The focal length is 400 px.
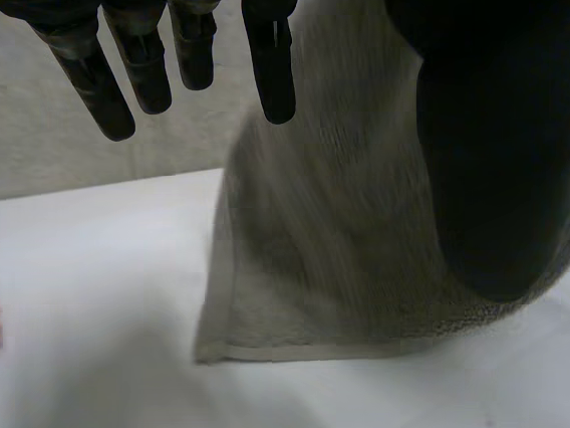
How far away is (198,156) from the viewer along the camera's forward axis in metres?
0.661

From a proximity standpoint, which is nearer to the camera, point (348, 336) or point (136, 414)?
point (136, 414)

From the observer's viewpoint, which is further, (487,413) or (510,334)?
(510,334)

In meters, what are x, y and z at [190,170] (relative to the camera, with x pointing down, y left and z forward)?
(-0.073, 0.159, 0.660)

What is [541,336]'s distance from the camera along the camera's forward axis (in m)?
0.225

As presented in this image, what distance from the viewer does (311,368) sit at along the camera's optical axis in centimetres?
20.2

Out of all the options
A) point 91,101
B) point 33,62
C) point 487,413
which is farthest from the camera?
point 33,62

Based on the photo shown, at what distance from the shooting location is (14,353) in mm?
216

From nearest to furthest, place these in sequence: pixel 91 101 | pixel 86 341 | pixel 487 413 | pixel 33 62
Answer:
1. pixel 91 101
2. pixel 487 413
3. pixel 86 341
4. pixel 33 62

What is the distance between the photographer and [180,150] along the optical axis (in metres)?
0.641

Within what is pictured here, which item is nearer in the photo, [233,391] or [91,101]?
[91,101]

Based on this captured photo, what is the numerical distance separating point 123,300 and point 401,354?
18.5 cm

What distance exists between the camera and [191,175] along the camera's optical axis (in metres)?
0.633

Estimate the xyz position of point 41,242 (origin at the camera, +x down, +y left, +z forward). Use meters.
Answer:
(0.028, 0.238, 0.374)

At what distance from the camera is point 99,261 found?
1.084 feet

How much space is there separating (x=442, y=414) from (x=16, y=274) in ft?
1.054

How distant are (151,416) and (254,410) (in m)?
0.047

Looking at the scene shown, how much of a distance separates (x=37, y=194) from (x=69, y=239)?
223 mm

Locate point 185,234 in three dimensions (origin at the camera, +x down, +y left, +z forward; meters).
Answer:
(0.020, 0.098, 0.383)

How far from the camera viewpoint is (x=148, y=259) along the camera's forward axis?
33.2cm

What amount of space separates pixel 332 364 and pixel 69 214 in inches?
15.25

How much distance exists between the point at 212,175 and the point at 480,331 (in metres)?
0.480

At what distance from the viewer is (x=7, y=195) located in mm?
528
